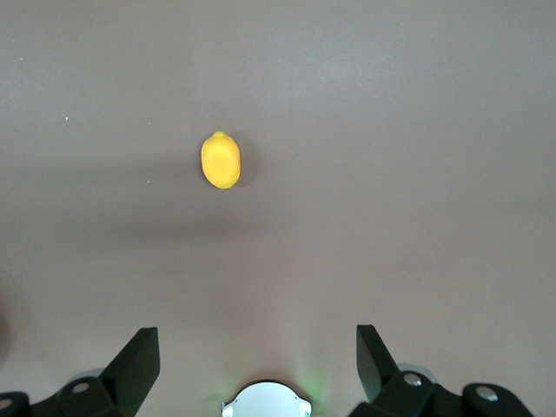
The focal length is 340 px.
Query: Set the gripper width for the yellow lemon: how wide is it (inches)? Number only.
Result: 2.3
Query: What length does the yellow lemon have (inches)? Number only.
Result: 3.4
